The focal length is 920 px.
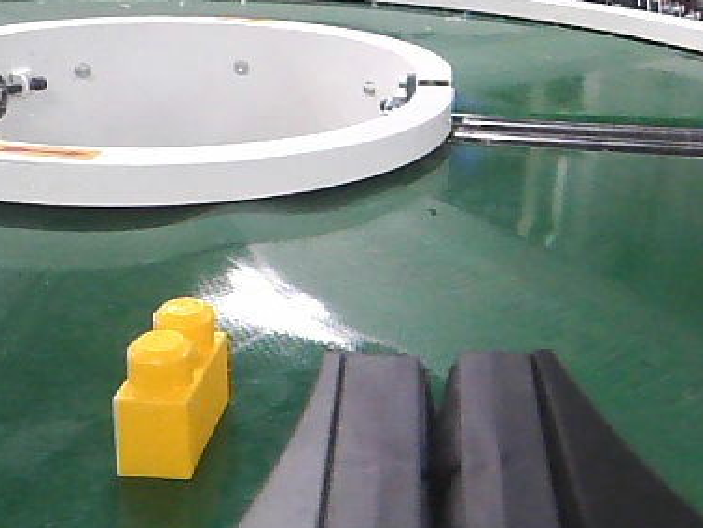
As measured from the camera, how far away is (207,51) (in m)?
1.227

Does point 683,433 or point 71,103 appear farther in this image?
point 71,103

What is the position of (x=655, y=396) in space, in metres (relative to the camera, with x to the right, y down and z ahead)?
(0.154, 0.067, 0.467)

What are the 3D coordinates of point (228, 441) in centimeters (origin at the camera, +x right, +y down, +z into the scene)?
(-5.3, 7.7, 42.6)

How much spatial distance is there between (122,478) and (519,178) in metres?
0.468

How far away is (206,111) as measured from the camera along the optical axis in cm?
123.5

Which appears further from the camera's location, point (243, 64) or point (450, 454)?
point (243, 64)

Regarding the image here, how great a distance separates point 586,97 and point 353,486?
1.015 metres

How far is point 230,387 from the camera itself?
18.39 inches

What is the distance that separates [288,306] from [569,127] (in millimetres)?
474

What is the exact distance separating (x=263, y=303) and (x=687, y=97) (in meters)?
0.705

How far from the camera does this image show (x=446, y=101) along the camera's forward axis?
0.870 m

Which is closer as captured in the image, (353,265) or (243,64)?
(353,265)

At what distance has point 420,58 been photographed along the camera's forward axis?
102.6cm

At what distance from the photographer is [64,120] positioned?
1.142 metres

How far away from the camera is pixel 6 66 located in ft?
3.534

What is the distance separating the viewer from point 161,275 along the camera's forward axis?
0.585m
